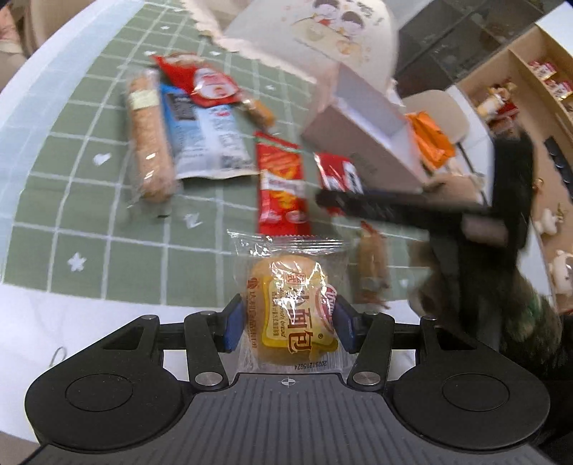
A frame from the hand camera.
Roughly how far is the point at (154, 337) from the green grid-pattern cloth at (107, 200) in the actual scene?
Around 6.8 in.
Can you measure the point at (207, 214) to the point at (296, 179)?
Around 4.7 in.
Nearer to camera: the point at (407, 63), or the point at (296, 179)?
The point at (296, 179).
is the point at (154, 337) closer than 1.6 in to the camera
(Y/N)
N.
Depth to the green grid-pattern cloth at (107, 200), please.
Around 7.5 in.
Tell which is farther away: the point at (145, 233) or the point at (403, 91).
The point at (403, 91).
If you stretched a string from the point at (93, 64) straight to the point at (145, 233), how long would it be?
Around 10.1 in.
